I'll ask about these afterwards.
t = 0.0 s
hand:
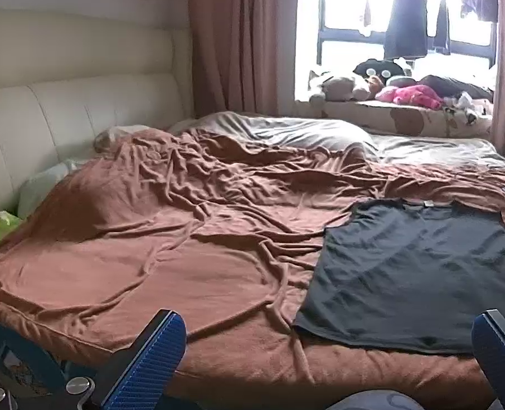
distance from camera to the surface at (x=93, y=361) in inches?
15.8 in
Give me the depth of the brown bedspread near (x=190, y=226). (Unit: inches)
31.7 in
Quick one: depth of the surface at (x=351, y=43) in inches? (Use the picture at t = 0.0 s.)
84.1 in
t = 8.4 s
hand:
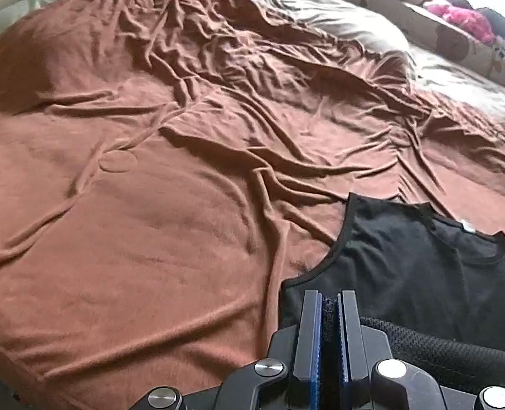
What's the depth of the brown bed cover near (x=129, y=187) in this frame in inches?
15.9 in
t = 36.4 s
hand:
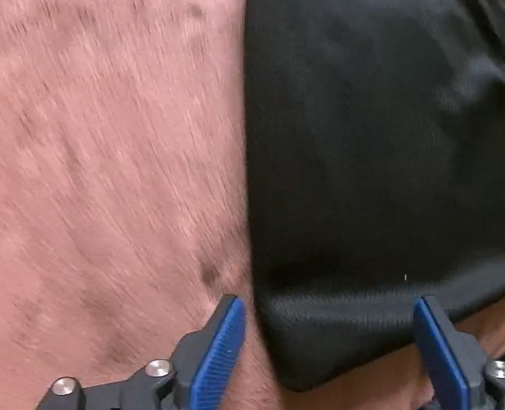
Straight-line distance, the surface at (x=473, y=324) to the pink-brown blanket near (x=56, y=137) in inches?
9.2 in
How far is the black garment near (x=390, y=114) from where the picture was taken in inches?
5.4 in
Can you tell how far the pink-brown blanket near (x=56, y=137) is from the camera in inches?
3.8 in
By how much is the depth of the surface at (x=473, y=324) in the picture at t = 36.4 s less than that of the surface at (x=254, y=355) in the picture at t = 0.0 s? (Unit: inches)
9.3 in
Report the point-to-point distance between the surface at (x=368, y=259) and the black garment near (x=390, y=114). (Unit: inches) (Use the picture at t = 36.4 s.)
2.5 in
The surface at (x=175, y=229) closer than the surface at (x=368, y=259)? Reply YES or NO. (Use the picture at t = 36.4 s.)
YES
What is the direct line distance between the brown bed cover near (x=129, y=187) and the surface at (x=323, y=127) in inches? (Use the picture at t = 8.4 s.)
15.3 in
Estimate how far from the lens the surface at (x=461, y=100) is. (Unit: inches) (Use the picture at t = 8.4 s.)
37.0 in
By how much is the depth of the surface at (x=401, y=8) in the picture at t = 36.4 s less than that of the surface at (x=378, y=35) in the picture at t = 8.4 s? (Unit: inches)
32.5 in
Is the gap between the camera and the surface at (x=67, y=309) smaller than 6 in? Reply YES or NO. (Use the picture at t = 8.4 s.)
NO
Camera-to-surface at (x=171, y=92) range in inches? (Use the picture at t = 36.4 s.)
4.5 in
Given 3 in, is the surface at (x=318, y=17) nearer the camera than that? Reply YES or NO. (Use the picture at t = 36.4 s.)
NO
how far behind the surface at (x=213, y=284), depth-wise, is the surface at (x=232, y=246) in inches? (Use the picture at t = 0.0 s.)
5.4 in
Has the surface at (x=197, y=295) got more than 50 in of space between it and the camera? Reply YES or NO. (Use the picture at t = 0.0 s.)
NO
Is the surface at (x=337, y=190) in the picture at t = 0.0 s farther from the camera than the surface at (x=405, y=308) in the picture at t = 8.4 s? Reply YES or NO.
YES
